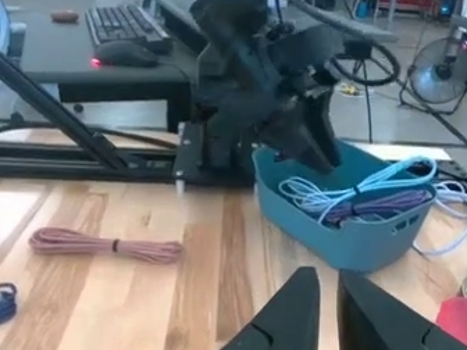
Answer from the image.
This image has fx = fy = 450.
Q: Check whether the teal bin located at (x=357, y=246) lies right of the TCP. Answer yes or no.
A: yes
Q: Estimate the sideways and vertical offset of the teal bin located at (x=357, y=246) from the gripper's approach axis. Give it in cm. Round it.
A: 6 cm to the right; 15 cm down
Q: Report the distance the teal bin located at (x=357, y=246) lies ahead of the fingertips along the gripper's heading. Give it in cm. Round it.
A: about 33 cm
